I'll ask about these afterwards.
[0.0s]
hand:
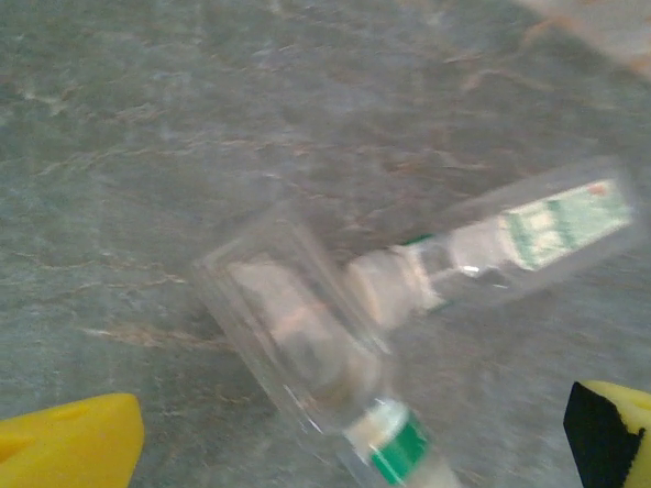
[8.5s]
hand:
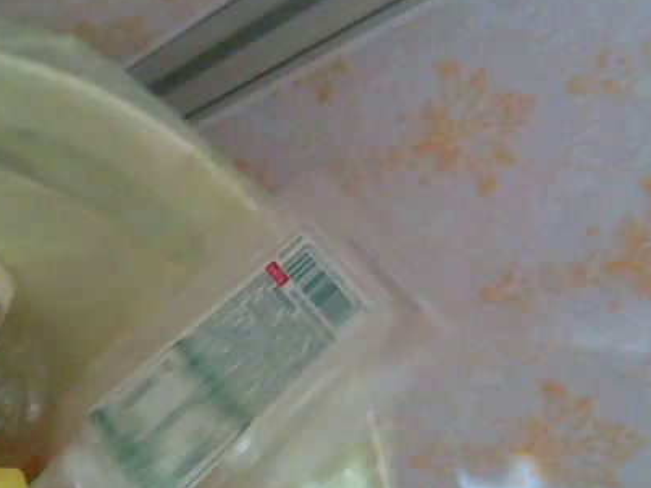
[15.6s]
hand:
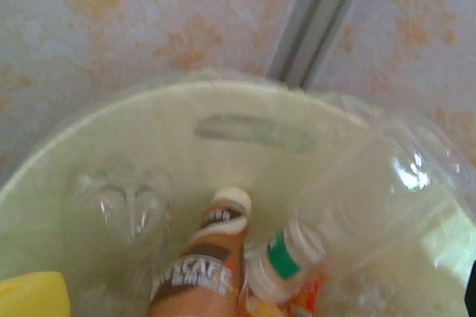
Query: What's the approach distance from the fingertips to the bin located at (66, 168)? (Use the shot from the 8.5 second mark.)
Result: 12.5 cm
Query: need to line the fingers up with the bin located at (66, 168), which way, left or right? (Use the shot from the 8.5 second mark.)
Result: left
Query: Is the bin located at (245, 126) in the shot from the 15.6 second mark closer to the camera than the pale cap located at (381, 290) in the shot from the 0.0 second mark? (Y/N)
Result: N
